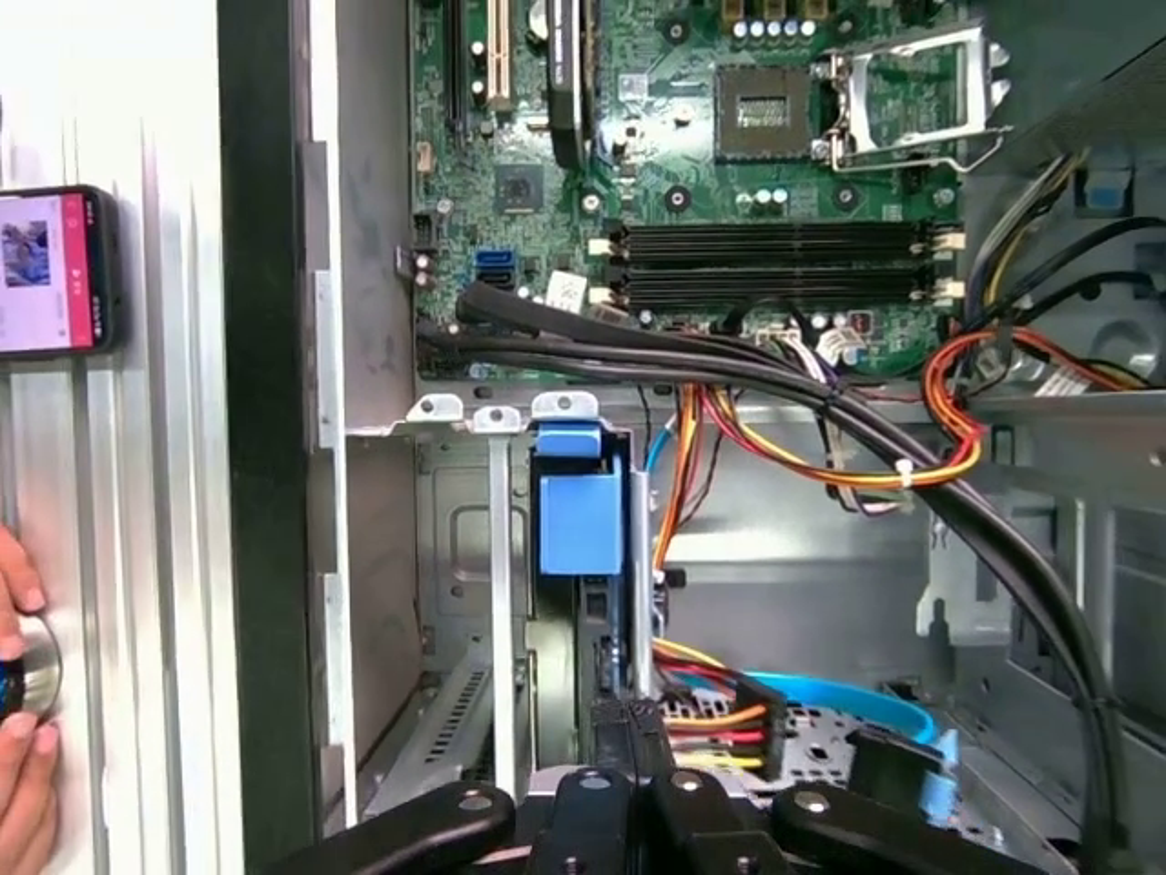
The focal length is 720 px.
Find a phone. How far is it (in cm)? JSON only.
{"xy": [59, 232], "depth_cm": 33.8}
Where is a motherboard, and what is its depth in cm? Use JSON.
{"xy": [622, 168], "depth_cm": 32.4}
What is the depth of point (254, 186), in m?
0.173
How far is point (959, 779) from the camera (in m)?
0.254
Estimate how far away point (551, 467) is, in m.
0.191
